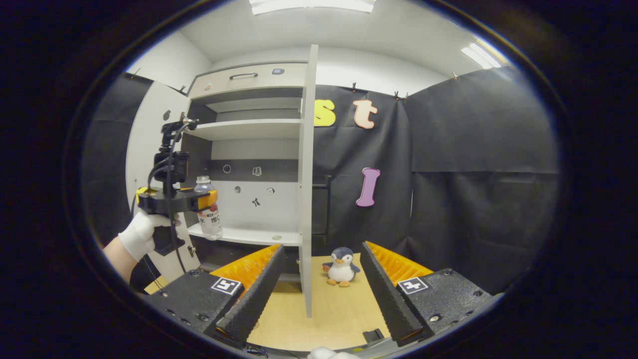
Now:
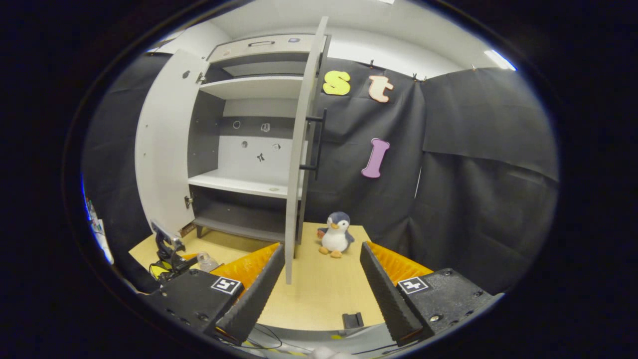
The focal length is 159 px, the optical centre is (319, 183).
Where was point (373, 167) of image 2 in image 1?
[366, 196]
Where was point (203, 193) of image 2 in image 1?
[203, 240]
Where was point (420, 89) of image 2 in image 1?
[403, 108]
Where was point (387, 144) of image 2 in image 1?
[377, 172]
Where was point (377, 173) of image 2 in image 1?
[371, 201]
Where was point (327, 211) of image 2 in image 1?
[329, 246]
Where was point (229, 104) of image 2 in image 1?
[216, 146]
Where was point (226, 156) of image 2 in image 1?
[220, 203]
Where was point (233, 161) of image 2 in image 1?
[227, 208]
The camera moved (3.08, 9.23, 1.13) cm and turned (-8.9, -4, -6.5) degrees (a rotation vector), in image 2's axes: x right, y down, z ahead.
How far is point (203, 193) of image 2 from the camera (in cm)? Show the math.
In image 1: (203, 240)
Lens distortion: too large to triangulate
Estimated depth ≈ 58.9 cm
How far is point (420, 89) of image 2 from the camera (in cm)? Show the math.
In image 1: (403, 108)
Lens distortion: too large to triangulate
Estimated depth ≈ 82.8 cm
